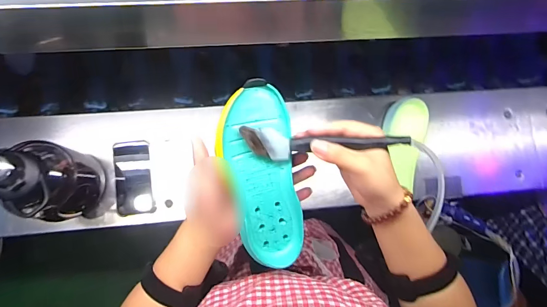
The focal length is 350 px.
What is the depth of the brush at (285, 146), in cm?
36.5
